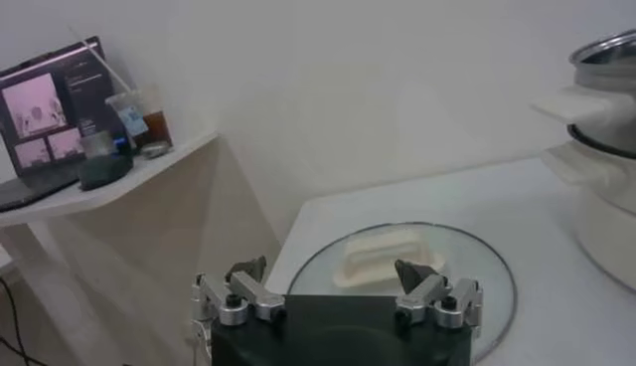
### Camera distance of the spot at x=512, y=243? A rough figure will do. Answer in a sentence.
It's 0.42m away.

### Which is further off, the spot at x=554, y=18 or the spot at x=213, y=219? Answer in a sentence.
The spot at x=213, y=219 is deeper.

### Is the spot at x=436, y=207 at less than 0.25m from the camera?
no

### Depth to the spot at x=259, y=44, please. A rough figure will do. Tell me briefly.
Roughly 0.66m from the viewpoint.

